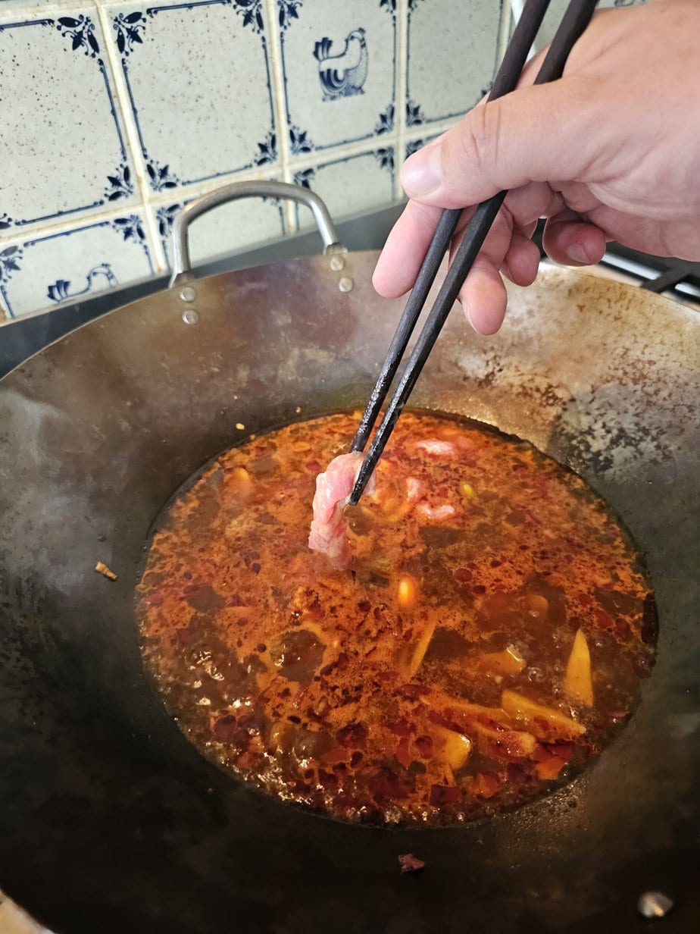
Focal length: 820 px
Prompt: does the metal wok handle exceed 1 m in distance from the camera
(a) Yes
(b) No
Response: b

Prompt: From where this photo was taken, how far away is the spot at 69,363?
(a) 0.319 m
(b) 0.210 m
(c) 0.138 m
(d) 0.486 m
Response: d

Prompt: how about the spot at 499,778, is it farther than 0.2 m from the camera
(a) No
(b) Yes
Response: b

Prompt: ok so the spot at 364,546 and the spot at 460,343, which one is further away from the camera in this shot
(a) the spot at 460,343
(b) the spot at 364,546
Response: a

Prompt: How far apart are the spot at 69,363 and the metal wok handle at 245,192 in real space, point to point?
(a) 0.398 m
(b) 0.640 m
(c) 0.154 m
(d) 0.248 m
Response: c

Prompt: Could you work out the distance between the spot at 364,546 and the spot at 499,778?
(a) 0.158 m
(b) 0.417 m
(c) 0.257 m
(d) 0.097 m
Response: a

